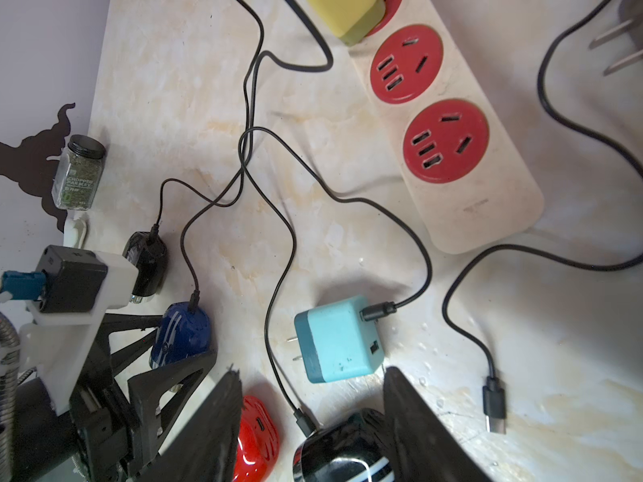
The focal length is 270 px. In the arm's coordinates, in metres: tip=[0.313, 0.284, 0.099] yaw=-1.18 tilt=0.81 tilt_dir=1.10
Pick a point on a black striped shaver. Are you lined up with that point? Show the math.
Black striped shaver: at (343, 452)
Going straight down, the gripper lands at: (393, 334)
Gap right in the picture ~ -0.022 m
Gap up in the picture ~ -0.059 m
Picture right, in the arm's axes = (cos(yaw), sin(yaw)) = (cos(-1.18), sin(-1.18)) = (0.381, -0.925)
Picture up, in the arm's axes = (-sin(yaw), cos(yaw)) = (0.925, 0.381)
Move = gap right * picture right + gap up * picture up = -0.022 * (0.381, -0.925) + (-0.059) * (0.925, 0.381) = (-0.063, -0.002) m
Goal = tip + move = (0.313, 0.284) + (-0.063, -0.002) = (0.250, 0.282) m
Distance to move = sqrt((-0.063)**2 + (-0.002)**2) = 0.063 m
Lined up (within 0.02 m)? 0.063 >= 0.02, so no
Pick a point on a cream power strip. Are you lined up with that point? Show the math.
Cream power strip: at (474, 196)
Going straight down, the gripper lands at: (393, 334)
Gap right in the picture ~ 0.049 m
Gap up in the picture ~ 0.069 m
Picture right, in the arm's axes = (cos(yaw), sin(yaw)) = (cos(-1.18), sin(-1.18)) = (0.381, -0.925)
Picture up, in the arm's axes = (-sin(yaw), cos(yaw)) = (0.925, 0.381)
Move = gap right * picture right + gap up * picture up = 0.049 * (0.381, -0.925) + 0.069 * (0.925, 0.381) = (0.082, -0.019) m
Goal = tip + move = (0.313, 0.284) + (0.082, -0.019) = (0.395, 0.265) m
Distance to move = sqrt(0.082**2 + (-0.019)**2) = 0.084 m
Lined up (within 0.02 m)? 0.084 >= 0.02, so no
